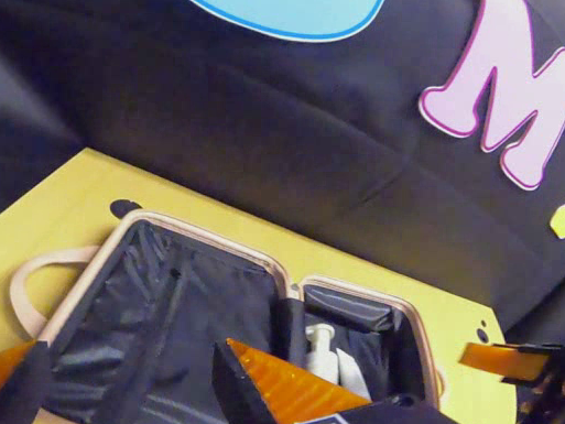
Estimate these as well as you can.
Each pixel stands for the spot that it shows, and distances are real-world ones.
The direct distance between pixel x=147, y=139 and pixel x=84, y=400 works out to 18.1 inches.
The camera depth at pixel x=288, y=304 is 16.8 inches.
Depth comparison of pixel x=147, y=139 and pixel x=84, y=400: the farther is pixel x=147, y=139.
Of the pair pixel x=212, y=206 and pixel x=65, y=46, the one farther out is pixel x=212, y=206.
